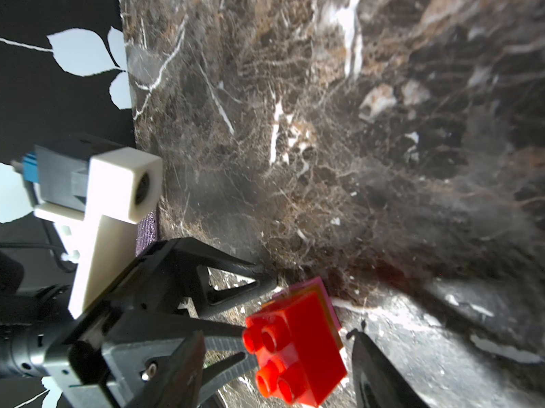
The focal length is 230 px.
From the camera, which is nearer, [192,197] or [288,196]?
[288,196]

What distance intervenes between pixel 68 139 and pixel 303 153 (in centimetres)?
12.1

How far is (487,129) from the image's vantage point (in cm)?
7.9

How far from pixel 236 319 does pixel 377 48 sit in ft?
0.776

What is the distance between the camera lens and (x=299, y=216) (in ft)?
0.497

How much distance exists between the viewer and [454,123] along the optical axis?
8.5cm

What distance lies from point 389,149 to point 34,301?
234 mm

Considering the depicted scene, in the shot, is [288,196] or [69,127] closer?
[288,196]

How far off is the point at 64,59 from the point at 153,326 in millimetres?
533

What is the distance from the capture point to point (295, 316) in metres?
0.108

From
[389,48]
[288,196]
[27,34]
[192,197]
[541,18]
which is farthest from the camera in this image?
[27,34]

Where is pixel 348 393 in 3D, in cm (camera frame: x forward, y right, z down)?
(13.9, 4.8, 11.0)

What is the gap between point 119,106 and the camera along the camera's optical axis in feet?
1.592

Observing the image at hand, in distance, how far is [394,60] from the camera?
3.85 inches

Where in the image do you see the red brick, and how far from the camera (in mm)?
(302, 349), 104 mm

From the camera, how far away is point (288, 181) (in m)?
0.155

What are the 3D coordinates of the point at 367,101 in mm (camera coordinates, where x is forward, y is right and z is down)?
(109, 45, -45)

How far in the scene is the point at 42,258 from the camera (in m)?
0.438
